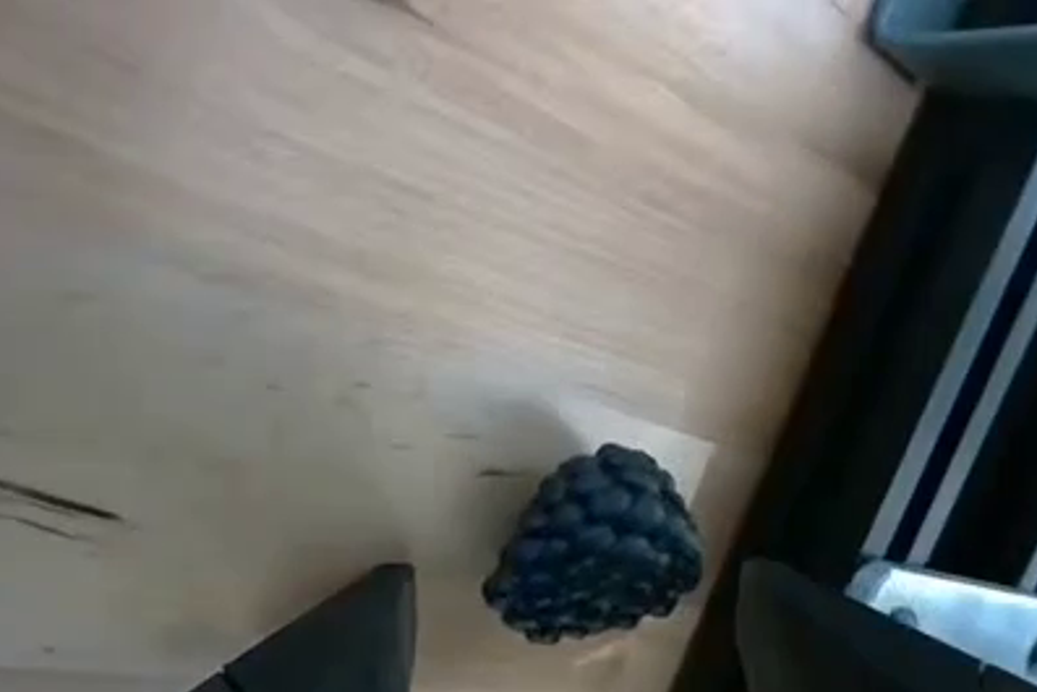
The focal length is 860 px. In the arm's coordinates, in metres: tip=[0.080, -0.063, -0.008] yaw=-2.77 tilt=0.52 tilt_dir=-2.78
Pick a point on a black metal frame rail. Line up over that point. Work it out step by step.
Black metal frame rail: pixel (988, 285)
Spot straight below the gripper: (594, 607)
Error right in the picture ≈ 0.057 m
Error up in the picture ≈ 0.038 m
Picture right, in the arm's axes = (cos(yaw), sin(yaw)) = (cos(-2.77), sin(-2.77)) = (-0.932, -0.363)
Picture up, in the arm's axes = (-sin(yaw), cos(yaw)) = (0.363, -0.932)
Move = error right * picture right + error up * picture up = 0.057 * (-0.932, -0.363) + 0.038 * (0.363, -0.932) = (-0.039, -0.056) m
Goal = tip + move = (0.080, -0.063) + (-0.039, -0.056) = (0.041, -0.119) m
Length of the move = sqrt((-0.039)^2 + (-0.056)^2) = 0.068 m
Lined up before moving (within 0.02 m)? 0.068 >= 0.02, so no
